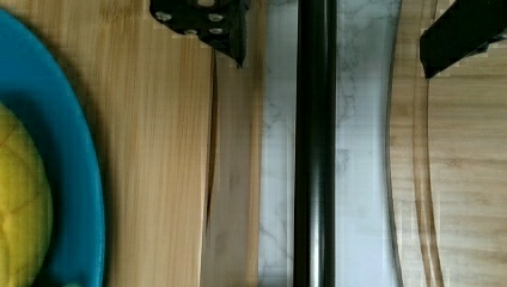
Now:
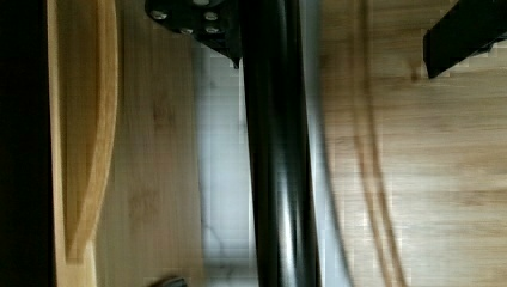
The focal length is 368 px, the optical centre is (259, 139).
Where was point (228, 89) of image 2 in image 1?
hidden
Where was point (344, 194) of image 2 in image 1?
[404, 244]
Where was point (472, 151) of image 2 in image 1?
out of view
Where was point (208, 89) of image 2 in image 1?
hidden
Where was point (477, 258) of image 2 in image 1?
out of view
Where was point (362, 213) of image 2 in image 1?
[417, 261]
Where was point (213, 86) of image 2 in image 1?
hidden
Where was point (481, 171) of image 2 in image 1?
out of view
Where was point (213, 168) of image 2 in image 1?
hidden
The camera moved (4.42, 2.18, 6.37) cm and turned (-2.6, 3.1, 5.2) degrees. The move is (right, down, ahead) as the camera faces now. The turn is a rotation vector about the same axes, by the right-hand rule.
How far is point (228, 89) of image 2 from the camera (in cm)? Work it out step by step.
Match in image 1: hidden, so can't triangulate
Depth by eye ≈ 20.9 cm
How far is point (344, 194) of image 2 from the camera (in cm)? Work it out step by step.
Match in image 1: (404, 244)
Lens distortion: small
With the camera's turn undone = (404, 244) rotated by (2.6, -3.1, -5.2) degrees = (388, 212)
Disparity in x = 388 - 344 = 44 px
Pixels from centre = 388 - 259 = 129 px
Depth = (focal length · move right - pixels from centre · move ahead) / disparity = (368 · 4.42 - 129 · 6.37) / 44 = (1626.56 - 821.73) / 44 = 804.83 / 44 = 18.3 cm
